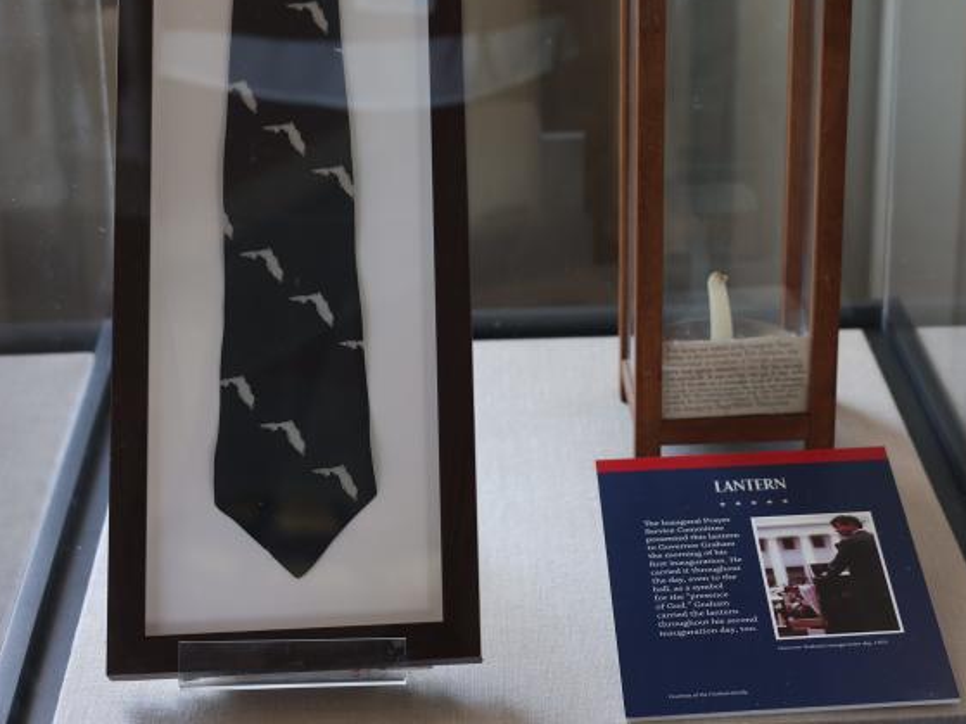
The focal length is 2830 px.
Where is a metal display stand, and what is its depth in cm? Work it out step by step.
Position in the image: (291, 662)
Edge pixels: (180, 664), (405, 662)
Apparent span = sqrt((405 - 180)^2 + (664 - 662)^2) = 225 px
Physical span: about 12.6 cm
Depth = focal length * physical span / apparent span = 2830 * 12.6 / 225 = 158.5 cm
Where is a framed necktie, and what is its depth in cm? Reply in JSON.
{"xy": [289, 178], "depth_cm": 154.5}
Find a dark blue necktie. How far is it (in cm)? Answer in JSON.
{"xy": [291, 190], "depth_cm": 154.6}
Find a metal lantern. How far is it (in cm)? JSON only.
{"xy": [733, 111], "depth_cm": 174.7}
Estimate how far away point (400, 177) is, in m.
1.553
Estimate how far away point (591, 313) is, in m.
1.966
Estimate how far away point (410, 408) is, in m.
1.586
